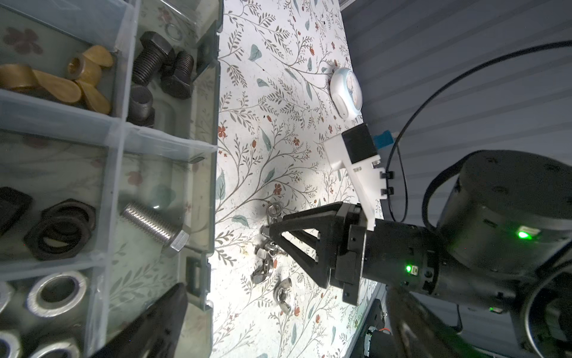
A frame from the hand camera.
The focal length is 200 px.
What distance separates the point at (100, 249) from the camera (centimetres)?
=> It's 11.2 centimetres away.
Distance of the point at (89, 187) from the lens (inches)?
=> It's roughly 5.7 inches from the lens.
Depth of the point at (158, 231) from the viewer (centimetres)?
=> Roughly 15.8 centimetres from the viewpoint.
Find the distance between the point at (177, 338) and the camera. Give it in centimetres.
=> Approximately 8.6 centimetres.
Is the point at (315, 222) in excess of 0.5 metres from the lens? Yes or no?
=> No.
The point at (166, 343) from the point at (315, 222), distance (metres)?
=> Just about 0.143 metres.
